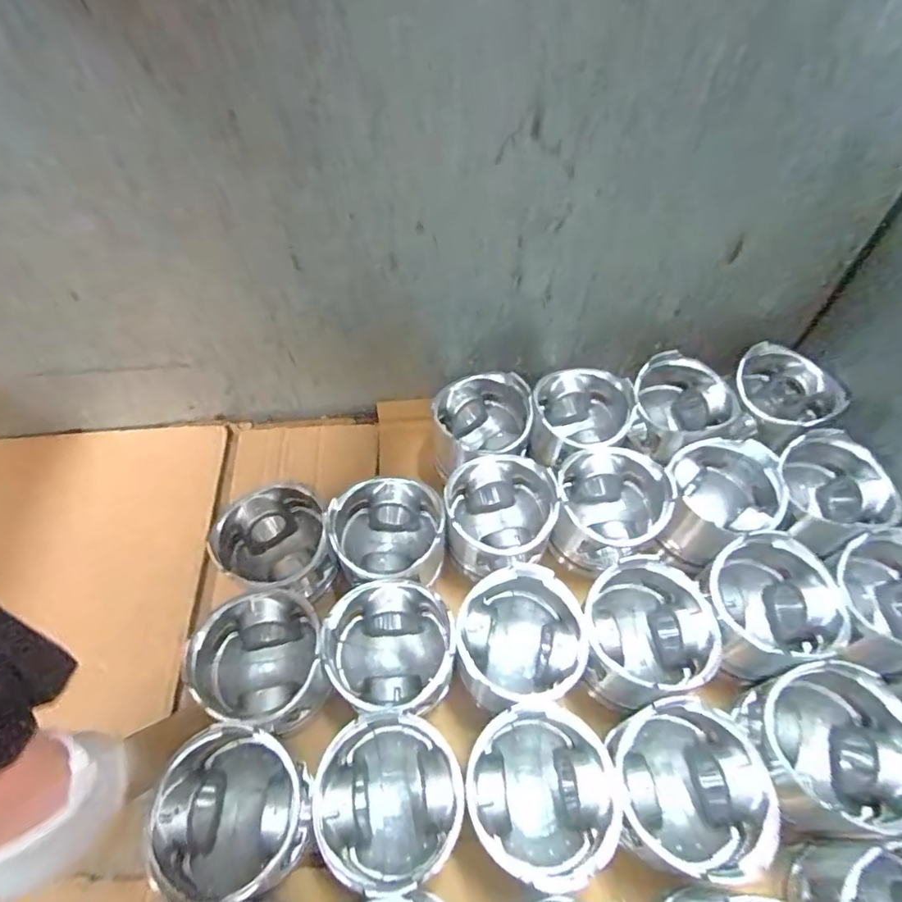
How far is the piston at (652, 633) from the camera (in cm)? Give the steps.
Edges: (637, 555), (637, 709)
Physical size ≈ 11.5 cm
Apparent size = 709 - 555 = 154 px
Focal length ≈ 530 px
Depth = focal length * physical size / apparent size = 530 * 11.5 / 154 = 39.6 cm
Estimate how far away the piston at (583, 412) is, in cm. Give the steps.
Edges: (533, 418), (634, 418)
Physical size ≈ 9.5 cm
Apparent size = 634 - 533 = 101 px
Depth = focal length * physical size / apparent size = 530 * 9.5 / 101 = 49.9 cm
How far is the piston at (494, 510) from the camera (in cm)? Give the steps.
Edges: (478, 457), (478, 580)
Physical size ≈ 10.4 cm
Apparent size = 580 - 457 = 123 px
Depth = focal length * physical size / apparent size = 530 * 10.4 / 123 = 44.8 cm
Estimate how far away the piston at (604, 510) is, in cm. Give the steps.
Edges: (599, 446), (599, 573)
Physical size ≈ 11.0 cm
Apparent size = 573 - 446 = 127 px
Depth = focal length * physical size / apparent size = 530 * 11.0 / 127 = 45.9 cm
